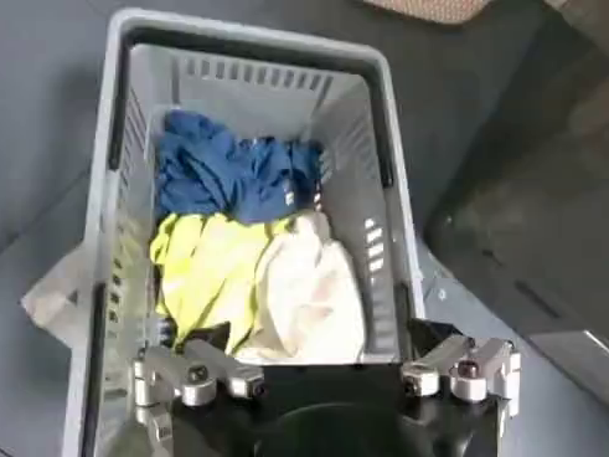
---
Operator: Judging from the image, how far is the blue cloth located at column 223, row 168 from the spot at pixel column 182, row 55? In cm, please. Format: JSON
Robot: {"value_cm": 14}
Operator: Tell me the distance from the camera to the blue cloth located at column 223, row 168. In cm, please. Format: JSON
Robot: {"value_cm": 54}
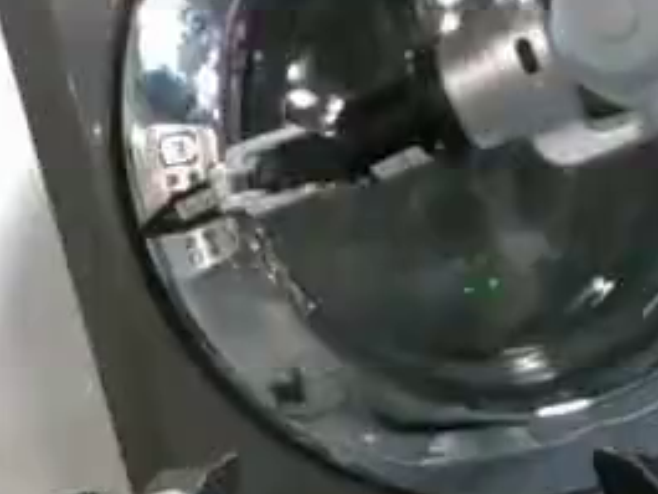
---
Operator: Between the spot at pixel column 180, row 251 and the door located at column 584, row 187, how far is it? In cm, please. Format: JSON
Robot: {"value_cm": 34}
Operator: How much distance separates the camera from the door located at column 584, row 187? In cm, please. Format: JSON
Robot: {"value_cm": 69}
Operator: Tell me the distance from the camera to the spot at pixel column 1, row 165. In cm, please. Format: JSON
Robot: {"value_cm": 143}
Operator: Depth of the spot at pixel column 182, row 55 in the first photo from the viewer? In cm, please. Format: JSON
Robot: {"value_cm": 47}
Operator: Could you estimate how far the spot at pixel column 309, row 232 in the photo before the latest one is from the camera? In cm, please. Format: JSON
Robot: {"value_cm": 54}
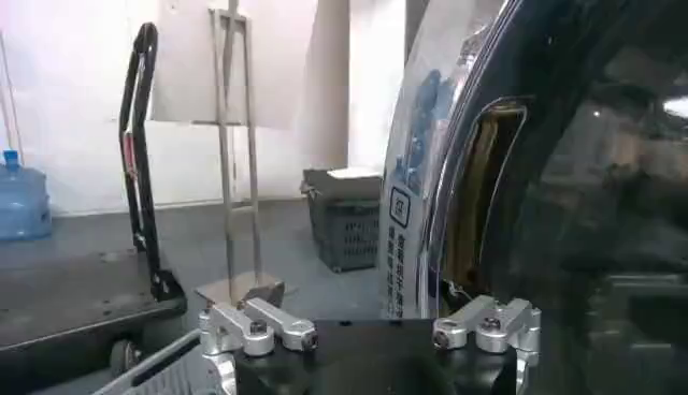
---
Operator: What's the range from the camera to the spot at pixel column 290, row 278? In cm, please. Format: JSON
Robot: {"value_cm": 167}
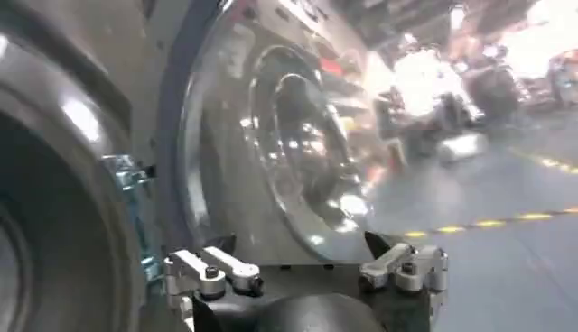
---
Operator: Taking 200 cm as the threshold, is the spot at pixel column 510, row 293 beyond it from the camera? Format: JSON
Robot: {"value": false}
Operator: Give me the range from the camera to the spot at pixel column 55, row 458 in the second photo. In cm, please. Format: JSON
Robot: {"value_cm": 141}
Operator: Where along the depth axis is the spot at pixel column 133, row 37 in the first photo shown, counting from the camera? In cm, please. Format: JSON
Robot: {"value_cm": 44}
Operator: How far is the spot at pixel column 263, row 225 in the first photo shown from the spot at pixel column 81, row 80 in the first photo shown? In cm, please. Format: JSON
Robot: {"value_cm": 39}
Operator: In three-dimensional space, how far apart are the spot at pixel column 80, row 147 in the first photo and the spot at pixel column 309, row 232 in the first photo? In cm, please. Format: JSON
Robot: {"value_cm": 37}
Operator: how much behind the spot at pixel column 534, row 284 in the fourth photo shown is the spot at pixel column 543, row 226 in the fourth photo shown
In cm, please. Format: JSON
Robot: {"value_cm": 38}
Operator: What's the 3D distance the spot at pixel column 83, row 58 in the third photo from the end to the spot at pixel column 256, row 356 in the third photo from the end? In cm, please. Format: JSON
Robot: {"value_cm": 26}
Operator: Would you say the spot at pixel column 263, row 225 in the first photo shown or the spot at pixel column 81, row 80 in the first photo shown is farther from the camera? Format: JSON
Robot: {"value": "spot at pixel column 81, row 80 in the first photo shown"}
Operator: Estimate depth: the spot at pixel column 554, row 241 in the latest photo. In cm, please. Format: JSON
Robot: {"value_cm": 118}
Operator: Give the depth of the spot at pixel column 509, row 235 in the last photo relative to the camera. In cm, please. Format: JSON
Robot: {"value_cm": 137}
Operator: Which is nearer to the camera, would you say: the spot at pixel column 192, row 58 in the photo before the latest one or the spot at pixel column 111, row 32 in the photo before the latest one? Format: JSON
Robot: {"value": "spot at pixel column 192, row 58 in the photo before the latest one"}
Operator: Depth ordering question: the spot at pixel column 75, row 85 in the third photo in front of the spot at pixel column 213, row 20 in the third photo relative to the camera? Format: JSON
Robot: {"value": false}
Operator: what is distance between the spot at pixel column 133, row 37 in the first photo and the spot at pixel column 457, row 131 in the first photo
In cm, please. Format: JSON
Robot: {"value_cm": 62}
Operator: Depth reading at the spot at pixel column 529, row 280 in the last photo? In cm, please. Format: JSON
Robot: {"value_cm": 99}
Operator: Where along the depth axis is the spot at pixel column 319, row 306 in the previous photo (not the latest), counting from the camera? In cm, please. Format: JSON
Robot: {"value_cm": 140}
